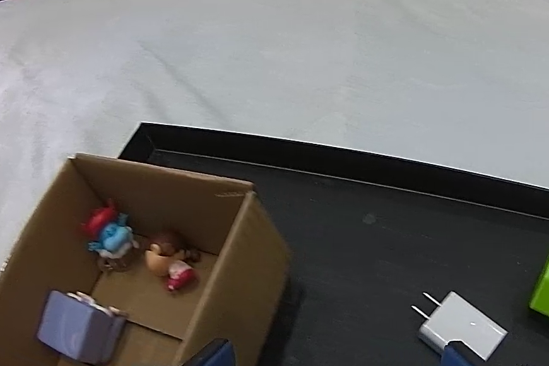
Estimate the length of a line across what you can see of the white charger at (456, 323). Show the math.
True size ≈ 3.9 cm
Endpoints: (436, 351), (471, 304)
Size in pixels = sqrt((471 - 436)^2 + (351 - 304)^2) = 59 px
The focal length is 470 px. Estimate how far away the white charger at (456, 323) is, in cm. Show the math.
Distance from the camera = focal length * true size / size in pixels = 470 * 3.9 / 59 = 31.1 cm
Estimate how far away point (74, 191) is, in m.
0.304
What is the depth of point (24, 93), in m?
0.515
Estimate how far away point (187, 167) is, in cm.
41.1
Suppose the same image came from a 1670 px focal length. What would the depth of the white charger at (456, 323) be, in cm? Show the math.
Distance from the camera = focal length * true size / size in pixels = 1670 * 3.9 / 59 = 110.4 cm
